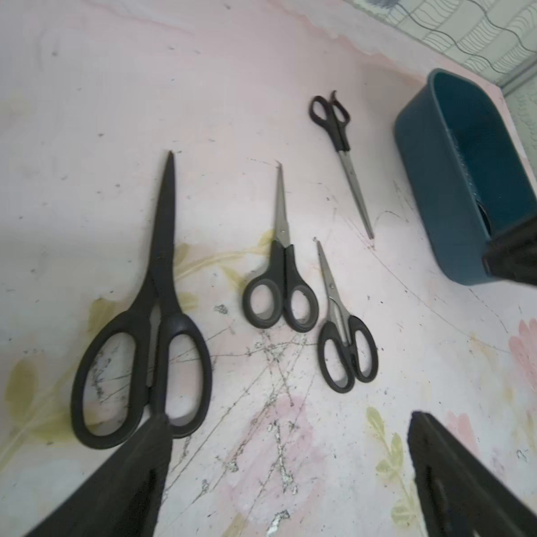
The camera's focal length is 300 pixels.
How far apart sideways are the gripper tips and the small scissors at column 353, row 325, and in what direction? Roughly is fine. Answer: Looks like 0.05 m right.
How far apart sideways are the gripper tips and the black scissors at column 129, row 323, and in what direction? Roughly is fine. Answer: Looks like 0.09 m left.
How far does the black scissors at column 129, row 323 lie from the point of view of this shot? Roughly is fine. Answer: Looks like 0.17 m.
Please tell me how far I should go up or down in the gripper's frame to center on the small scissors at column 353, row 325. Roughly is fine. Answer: Shift 0.07 m down.
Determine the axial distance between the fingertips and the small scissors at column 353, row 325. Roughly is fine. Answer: The small scissors at column 353, row 325: 0.14 m.
